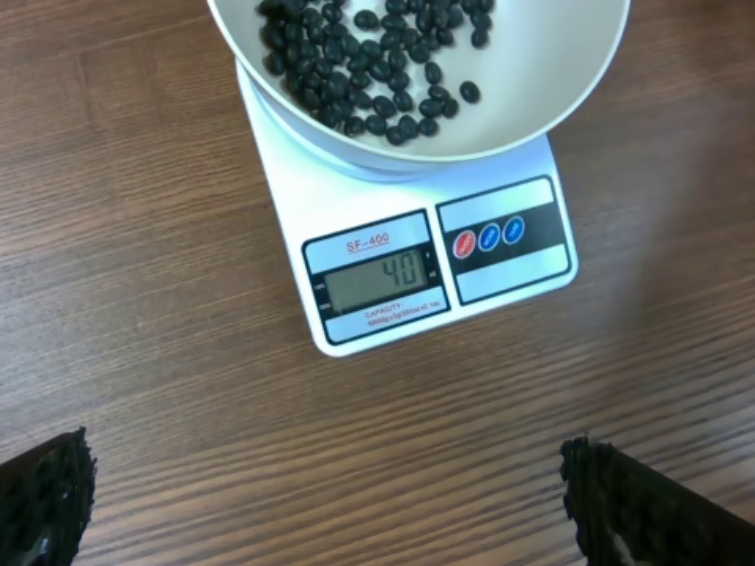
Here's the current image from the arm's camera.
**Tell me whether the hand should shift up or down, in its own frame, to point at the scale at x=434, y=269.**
Down

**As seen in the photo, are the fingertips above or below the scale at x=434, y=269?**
Below

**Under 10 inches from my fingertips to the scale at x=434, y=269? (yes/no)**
Yes

